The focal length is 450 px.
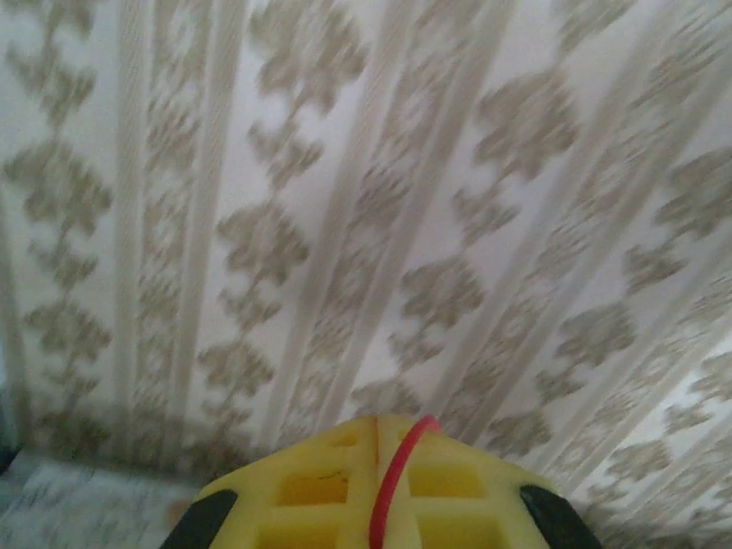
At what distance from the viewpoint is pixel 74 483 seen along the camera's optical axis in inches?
16.82

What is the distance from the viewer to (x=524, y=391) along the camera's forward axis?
0.409 metres

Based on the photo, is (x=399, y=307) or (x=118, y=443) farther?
(x=118, y=443)

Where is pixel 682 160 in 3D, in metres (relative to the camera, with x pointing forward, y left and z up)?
(0.290, -0.206, 0.075)

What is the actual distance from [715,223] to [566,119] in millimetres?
143

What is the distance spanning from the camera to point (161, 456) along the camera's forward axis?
46.5cm

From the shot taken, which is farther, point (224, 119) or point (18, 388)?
point (18, 388)

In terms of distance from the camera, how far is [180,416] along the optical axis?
431 mm

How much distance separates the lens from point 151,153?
28.9cm

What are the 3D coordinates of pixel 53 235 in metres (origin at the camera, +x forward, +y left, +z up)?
(0.322, 0.231, 0.029)

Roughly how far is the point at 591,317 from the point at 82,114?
15.52 inches

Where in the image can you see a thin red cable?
(395,480)

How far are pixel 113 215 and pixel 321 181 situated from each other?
151 millimetres

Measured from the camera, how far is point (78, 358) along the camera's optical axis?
390 mm

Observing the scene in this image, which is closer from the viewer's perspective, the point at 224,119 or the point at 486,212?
the point at 224,119

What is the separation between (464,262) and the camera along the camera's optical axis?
1.096 ft

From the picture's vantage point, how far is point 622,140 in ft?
0.927

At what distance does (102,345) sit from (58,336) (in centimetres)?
3.6
